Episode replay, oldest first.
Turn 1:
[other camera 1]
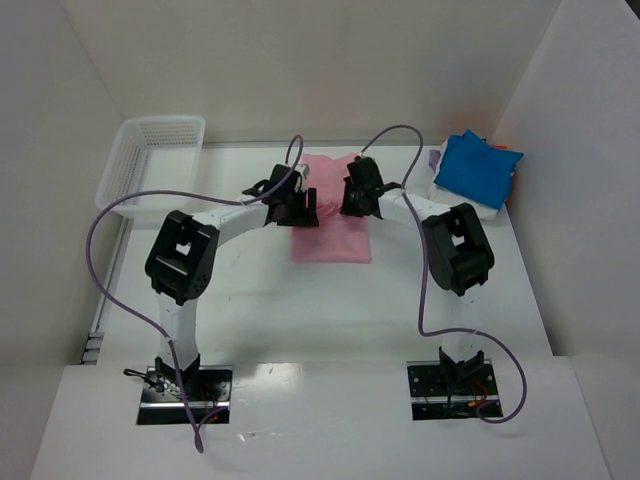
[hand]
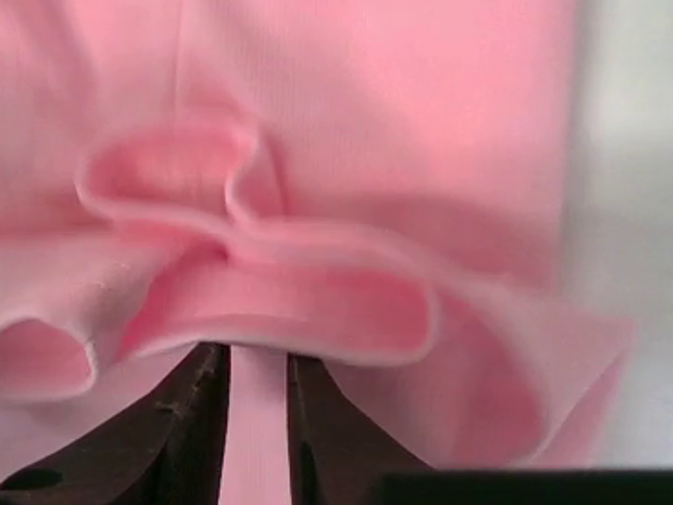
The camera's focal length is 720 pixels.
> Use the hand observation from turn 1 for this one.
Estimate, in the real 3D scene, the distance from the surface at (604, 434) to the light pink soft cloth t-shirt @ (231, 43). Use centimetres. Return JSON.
{"estimate_cm": 12.5}
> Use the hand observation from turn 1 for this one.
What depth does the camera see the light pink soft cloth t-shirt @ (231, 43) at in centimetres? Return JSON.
{"estimate_cm": 16.6}
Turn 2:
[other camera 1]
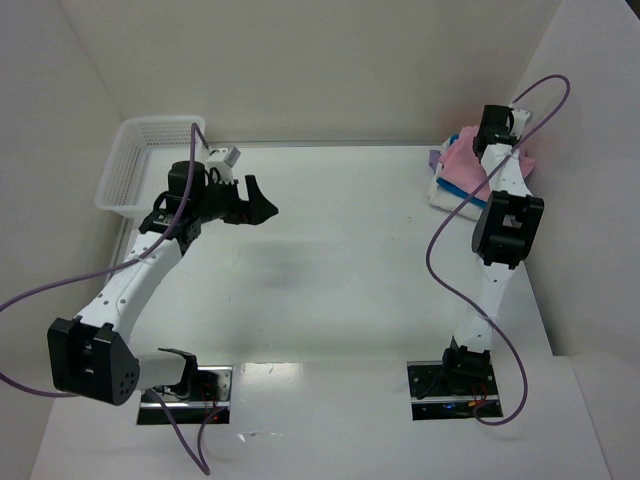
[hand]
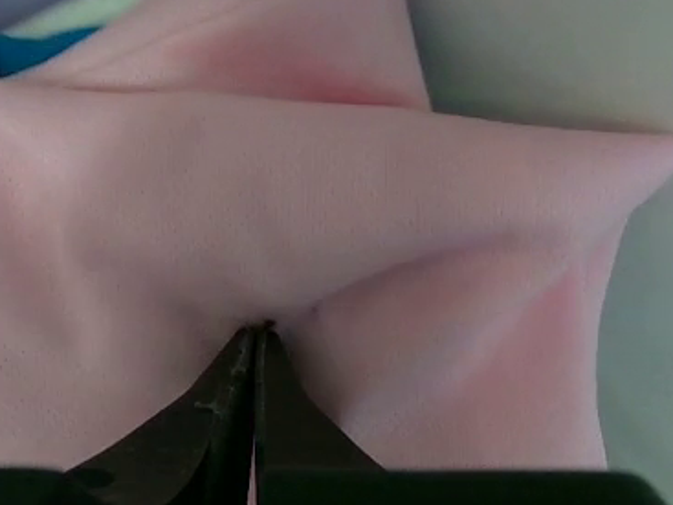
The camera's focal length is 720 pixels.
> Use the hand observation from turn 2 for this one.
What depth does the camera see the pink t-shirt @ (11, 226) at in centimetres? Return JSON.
{"estimate_cm": 13.7}
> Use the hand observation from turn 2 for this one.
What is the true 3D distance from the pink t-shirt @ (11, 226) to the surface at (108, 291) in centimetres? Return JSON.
{"estimate_cm": 2.3}
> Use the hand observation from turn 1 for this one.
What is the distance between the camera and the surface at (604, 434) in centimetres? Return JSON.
{"estimate_cm": 16.9}
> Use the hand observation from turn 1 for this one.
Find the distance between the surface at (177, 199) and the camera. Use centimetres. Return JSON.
{"estimate_cm": 17.3}
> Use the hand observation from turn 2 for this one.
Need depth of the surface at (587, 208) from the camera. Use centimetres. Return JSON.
{"estimate_cm": 14.1}
